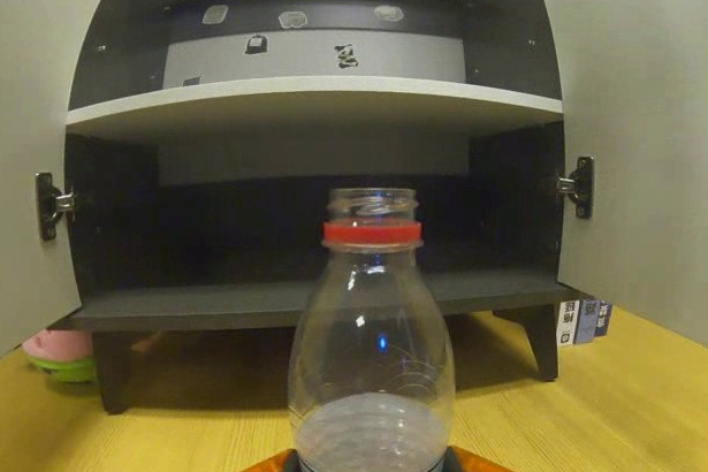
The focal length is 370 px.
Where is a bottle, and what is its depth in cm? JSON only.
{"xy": [373, 349], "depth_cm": 10.4}
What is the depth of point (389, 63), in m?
0.487
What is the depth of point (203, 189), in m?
0.470
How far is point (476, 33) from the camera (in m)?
0.433
